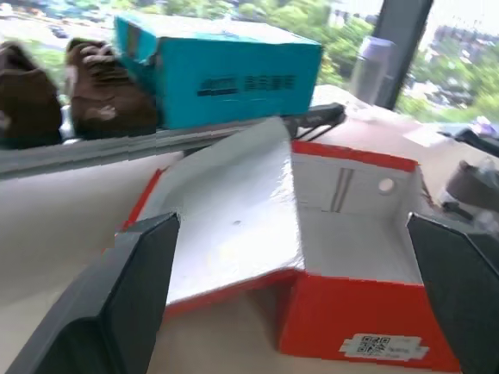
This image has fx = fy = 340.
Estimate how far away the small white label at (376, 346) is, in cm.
24.6
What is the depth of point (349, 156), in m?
0.370
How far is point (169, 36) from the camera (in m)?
0.324
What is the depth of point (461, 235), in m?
0.079
